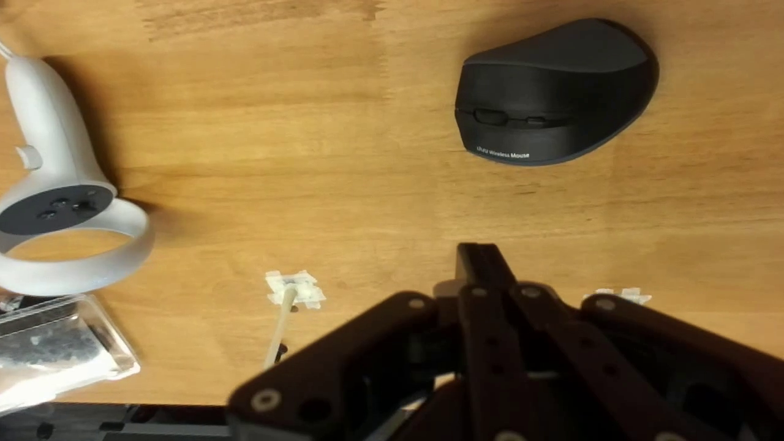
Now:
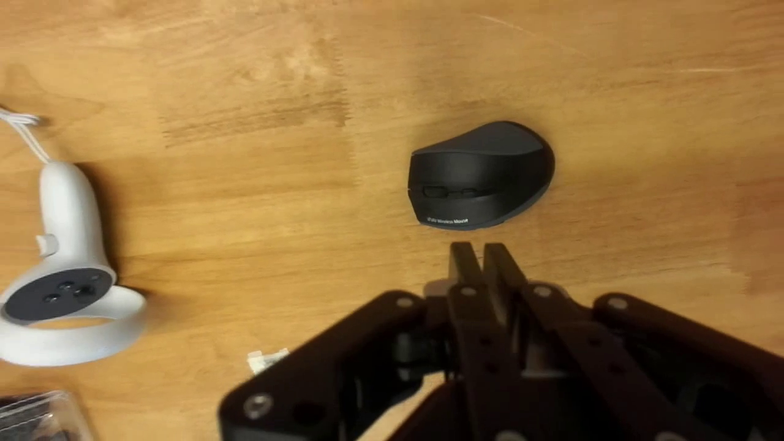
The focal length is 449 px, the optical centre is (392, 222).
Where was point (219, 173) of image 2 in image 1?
[218, 75]
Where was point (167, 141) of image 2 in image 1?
[150, 32]
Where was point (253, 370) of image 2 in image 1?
[272, 288]
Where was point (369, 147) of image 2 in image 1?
[407, 50]
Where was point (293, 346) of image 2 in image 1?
[313, 269]
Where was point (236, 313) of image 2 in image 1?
[251, 233]
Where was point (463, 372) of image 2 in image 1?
on the gripper
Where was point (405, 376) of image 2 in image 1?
on the gripper
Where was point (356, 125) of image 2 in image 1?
[390, 20]
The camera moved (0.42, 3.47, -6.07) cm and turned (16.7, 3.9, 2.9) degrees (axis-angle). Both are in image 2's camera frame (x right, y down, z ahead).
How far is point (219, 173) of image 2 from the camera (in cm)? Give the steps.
In image 1: (218, 75)
Lens distortion: small
Without the rotation = (218, 75) rotated by (-16.7, -3.9, -2.9) degrees = (187, 218)
Disparity in y = 218 - 173 = 45 px
Pixels from centre = 218 - 222 = -4 px
Depth = (focal length × move down - pixels from centre × move ahead) / disparity = (449 × 3.47 - (-4) × (-6.07)) / 45 = (1558.03 - 24.28) / 45 = 1533.75 / 45 = 34.1 cm
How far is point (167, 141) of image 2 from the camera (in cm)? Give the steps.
In image 1: (150, 32)
Lens distortion: small
Without the rotation = (150, 32) rotated by (-16.7, -3.9, -2.9) degrees = (122, 181)
Disparity in x = 122 - 167 = -45 px
Pixels from centre = 122 - 392 = -270 px
Depth = (focal length × move right - pixels from centre × move ahead) / disparity = (449 × 0.42 - (-270) × (-6.07)) / (-45) = (188.58 - 1638.9) / (-45) = -1450.32 / (-45) = 32.2 cm
